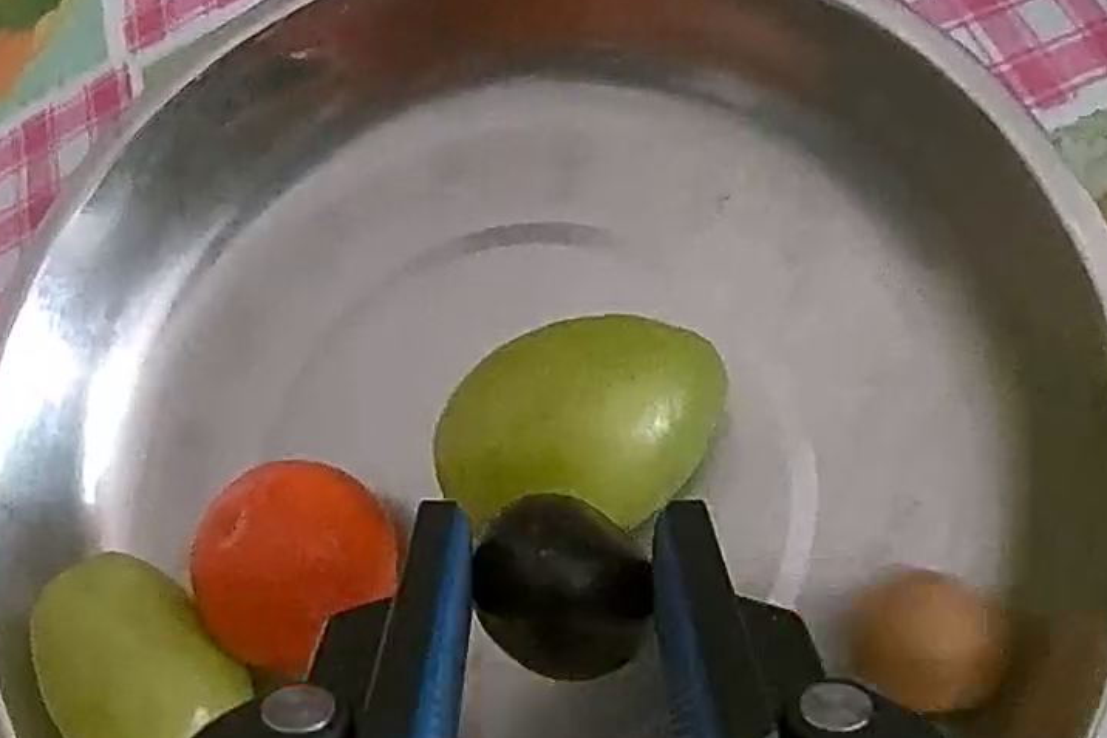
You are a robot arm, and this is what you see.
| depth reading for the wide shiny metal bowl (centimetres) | 21.4 |
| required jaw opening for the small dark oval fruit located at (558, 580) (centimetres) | 2.6 |
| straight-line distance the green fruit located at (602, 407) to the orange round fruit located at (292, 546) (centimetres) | 5.8 |
